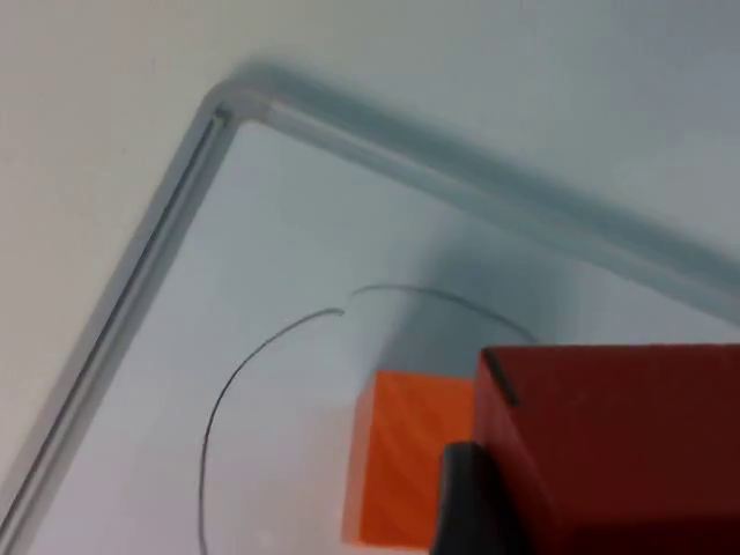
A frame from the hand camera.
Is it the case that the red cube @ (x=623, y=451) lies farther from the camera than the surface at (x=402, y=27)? no
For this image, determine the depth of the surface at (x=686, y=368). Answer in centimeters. 11 cm
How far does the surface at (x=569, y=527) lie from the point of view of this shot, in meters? 0.08 m
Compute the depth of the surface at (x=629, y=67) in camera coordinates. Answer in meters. 0.33 m
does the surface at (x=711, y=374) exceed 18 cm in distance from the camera no
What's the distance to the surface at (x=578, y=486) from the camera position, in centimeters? 8 cm
